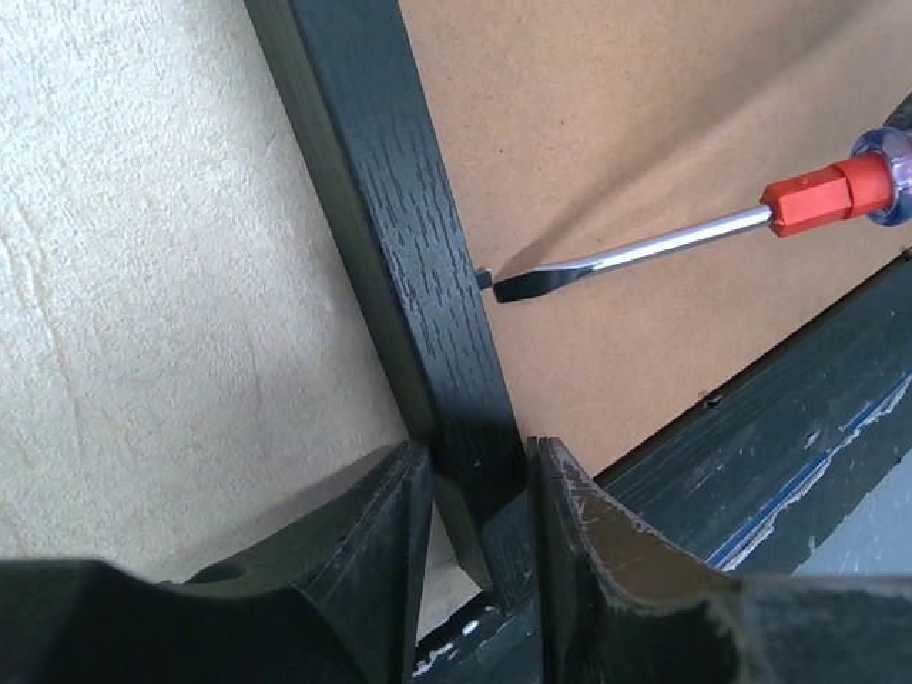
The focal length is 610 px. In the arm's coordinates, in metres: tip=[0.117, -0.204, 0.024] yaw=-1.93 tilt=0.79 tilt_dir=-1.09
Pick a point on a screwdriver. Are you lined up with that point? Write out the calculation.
Screwdriver: at (901, 171)
Spot straight below the gripper: (481, 451)
Offset right in the picture: about 0.065 m
Offset up in the picture: about 0.066 m
Picture right, in the arm's axes = (cos(yaw), sin(yaw)) = (cos(-1.93), sin(-1.93)) = (-0.352, -0.936)
Picture up, in the arm's axes = (-sin(yaw), cos(yaw)) = (0.936, -0.352)
Move = offset right * picture right + offset up * picture up = 0.065 * (-0.352, -0.936) + 0.066 * (0.936, -0.352) = (0.039, -0.084) m
Goal = tip + move = (0.117, -0.204) + (0.039, -0.084) = (0.156, -0.288) m
Distance to move = sqrt(0.039^2 + (-0.084)^2) = 0.093 m
Lined up (within 0.02 m)? 0.093 >= 0.02, so no
